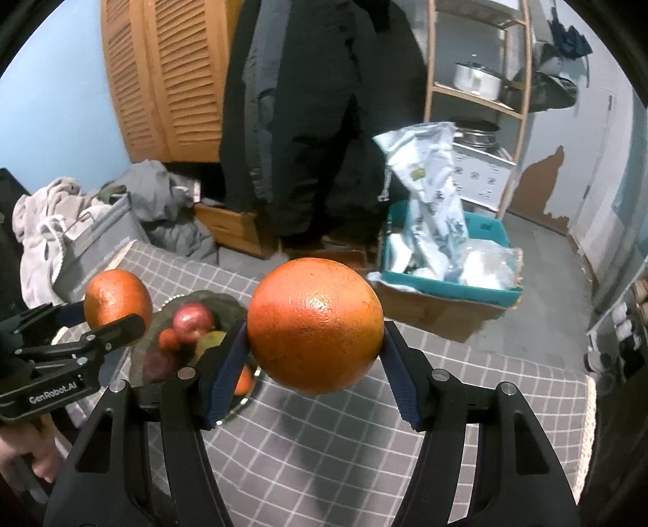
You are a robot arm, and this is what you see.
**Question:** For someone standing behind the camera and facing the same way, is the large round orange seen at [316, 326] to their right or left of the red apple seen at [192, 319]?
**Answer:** right

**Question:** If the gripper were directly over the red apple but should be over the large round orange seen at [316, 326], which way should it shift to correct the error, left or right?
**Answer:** right

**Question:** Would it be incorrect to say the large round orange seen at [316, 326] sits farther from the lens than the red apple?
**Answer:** yes

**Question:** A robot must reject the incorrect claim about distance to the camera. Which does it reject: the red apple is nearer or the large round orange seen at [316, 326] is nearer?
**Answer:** the red apple is nearer

